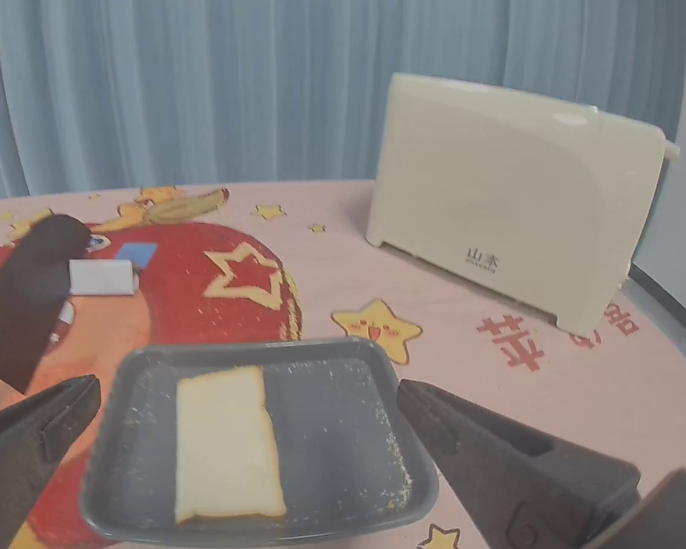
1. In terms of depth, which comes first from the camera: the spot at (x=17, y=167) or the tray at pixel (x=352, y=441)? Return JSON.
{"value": "tray at pixel (x=352, y=441)"}
